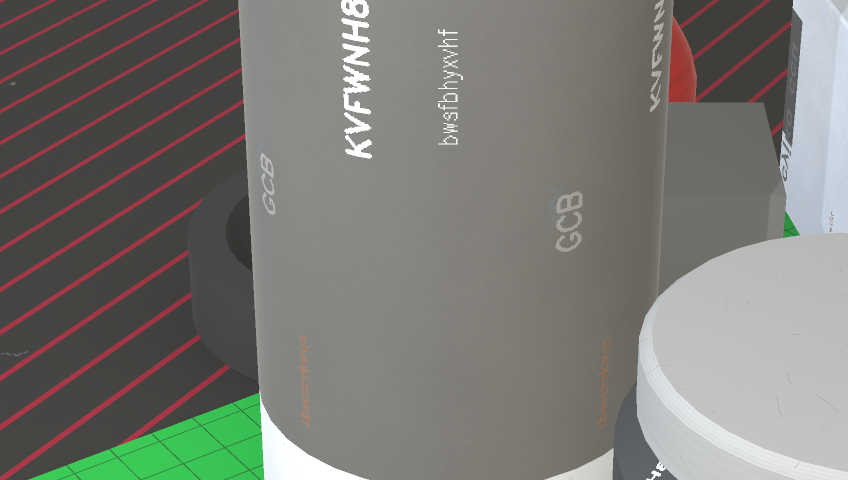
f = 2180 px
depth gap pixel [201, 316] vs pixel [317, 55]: 0.161 metres
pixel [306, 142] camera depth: 0.424 metres
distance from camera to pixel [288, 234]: 0.439 metres
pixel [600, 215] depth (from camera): 0.430 metres
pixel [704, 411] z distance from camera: 0.333 metres
